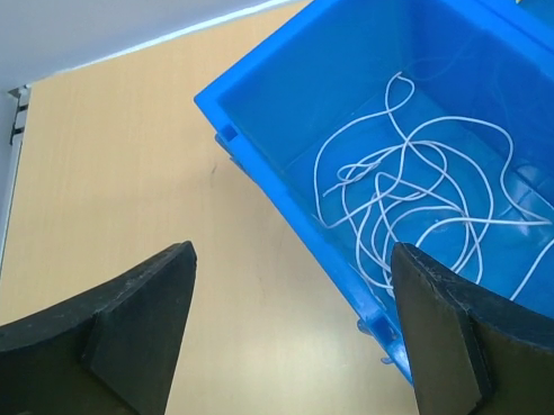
Q1. Does the camera see the surface at [80, 196] at a greater distance than the large blue bin seen at [306, 72]? (yes/no)
A1. yes

Q2. what is distance of the surface at [186, 128] to the camera
Report lengths in cm. A rough figure will do. Number only.
A2. 41

Q3. Estimate how far from the lens the surface at [202, 403] is. Report lengths in cm. A rough figure will do. Number only.
A3. 32

